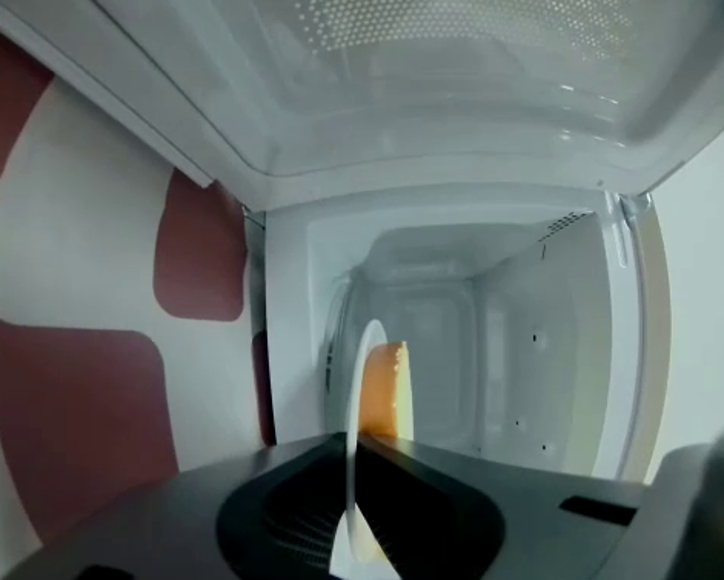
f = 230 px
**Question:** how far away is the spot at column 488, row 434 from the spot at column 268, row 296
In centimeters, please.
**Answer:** Just about 35.7cm.

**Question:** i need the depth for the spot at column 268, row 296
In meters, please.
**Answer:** It's about 0.129m away.

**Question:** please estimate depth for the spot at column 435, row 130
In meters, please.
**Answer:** It's 0.080m away.

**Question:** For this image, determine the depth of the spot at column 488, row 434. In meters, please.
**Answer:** 0.284m, roughly.

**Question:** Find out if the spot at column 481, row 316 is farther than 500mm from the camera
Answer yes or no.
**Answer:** no

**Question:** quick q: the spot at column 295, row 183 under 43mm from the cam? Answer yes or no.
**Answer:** no

